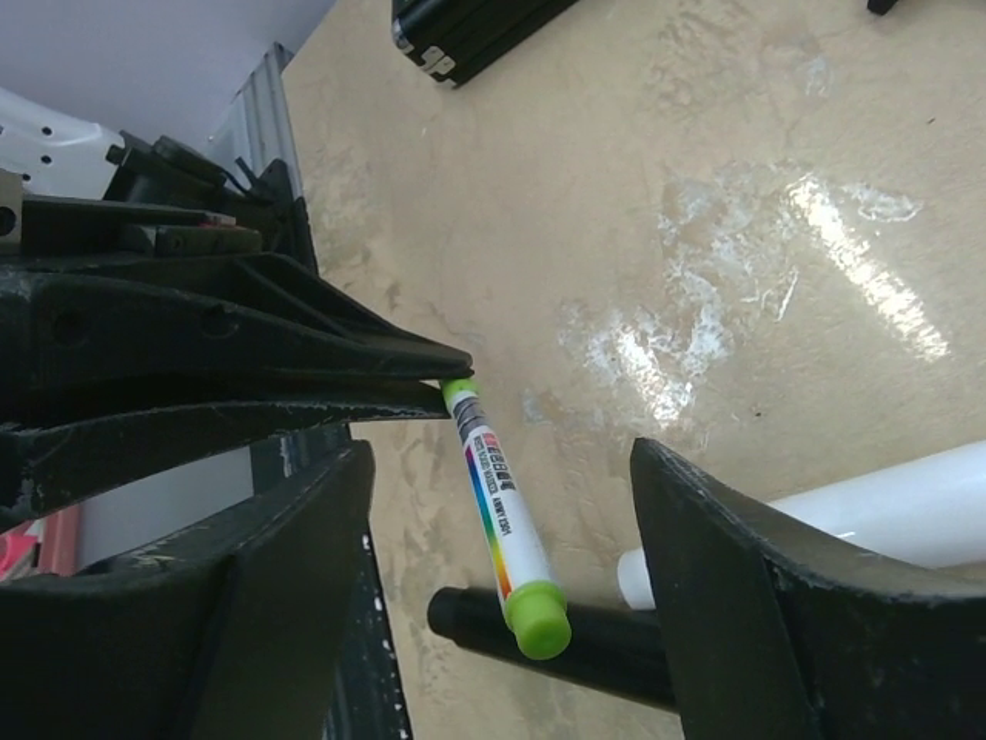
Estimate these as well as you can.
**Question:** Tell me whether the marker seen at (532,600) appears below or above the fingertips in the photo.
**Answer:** below

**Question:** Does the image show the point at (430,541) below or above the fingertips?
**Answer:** below

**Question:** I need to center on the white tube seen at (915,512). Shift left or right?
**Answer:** right

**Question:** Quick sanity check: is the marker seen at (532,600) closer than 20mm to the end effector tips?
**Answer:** no

